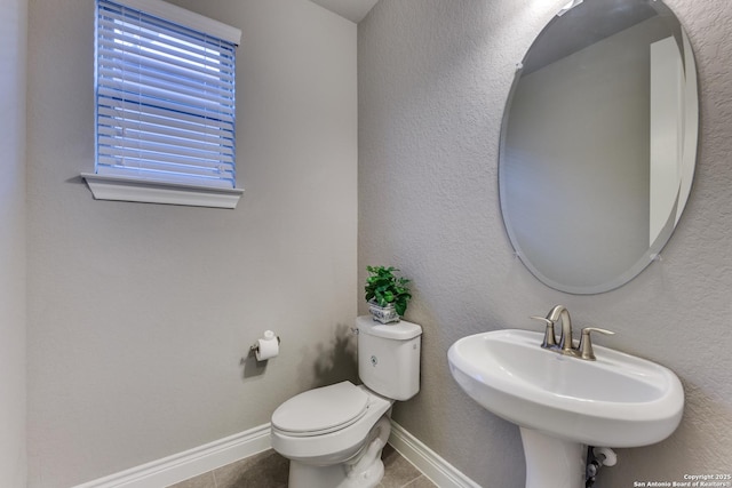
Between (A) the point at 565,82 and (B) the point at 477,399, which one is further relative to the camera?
(A) the point at 565,82

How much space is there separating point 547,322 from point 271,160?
1484 mm

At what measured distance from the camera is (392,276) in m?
1.55

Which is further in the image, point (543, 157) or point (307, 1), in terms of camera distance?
point (307, 1)

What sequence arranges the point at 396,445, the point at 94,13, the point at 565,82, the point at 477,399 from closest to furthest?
the point at 477,399, the point at 565,82, the point at 94,13, the point at 396,445

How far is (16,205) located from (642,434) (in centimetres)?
188

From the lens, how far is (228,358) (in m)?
1.53

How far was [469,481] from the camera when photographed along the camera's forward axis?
4.14 feet

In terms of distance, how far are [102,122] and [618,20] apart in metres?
1.91

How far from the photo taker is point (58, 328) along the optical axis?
3.88ft

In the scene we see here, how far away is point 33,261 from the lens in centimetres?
114

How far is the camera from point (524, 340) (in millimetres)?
1034

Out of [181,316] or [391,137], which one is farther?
[391,137]

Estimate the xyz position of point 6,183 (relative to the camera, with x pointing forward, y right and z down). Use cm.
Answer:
(88, -108, -18)

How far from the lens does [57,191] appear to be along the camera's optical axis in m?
1.17

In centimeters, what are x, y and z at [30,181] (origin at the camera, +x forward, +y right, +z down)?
(112, -128, -24)

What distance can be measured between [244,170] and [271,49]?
71 cm

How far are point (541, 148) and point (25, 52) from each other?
1.94 m

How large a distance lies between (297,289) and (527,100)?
4.72 feet

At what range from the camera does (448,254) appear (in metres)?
1.36

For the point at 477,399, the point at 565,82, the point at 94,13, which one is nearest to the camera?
the point at 477,399

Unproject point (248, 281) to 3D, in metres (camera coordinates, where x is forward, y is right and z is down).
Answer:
(1.58, -0.63, 0.20)

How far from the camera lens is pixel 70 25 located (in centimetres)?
118
